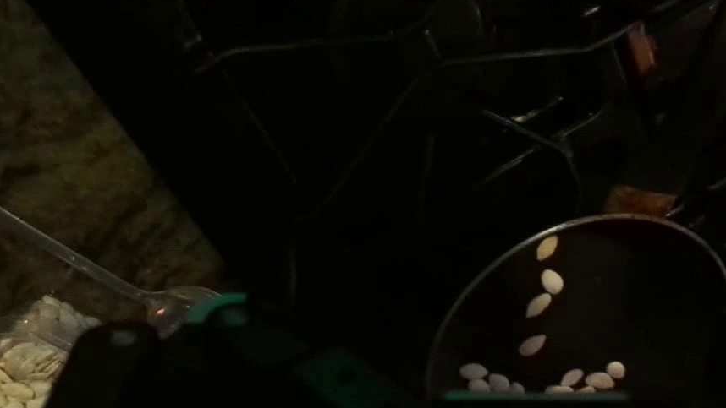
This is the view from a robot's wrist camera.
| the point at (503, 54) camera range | 0.33m |
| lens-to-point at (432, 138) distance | 0.36m |
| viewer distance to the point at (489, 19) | 0.36m |
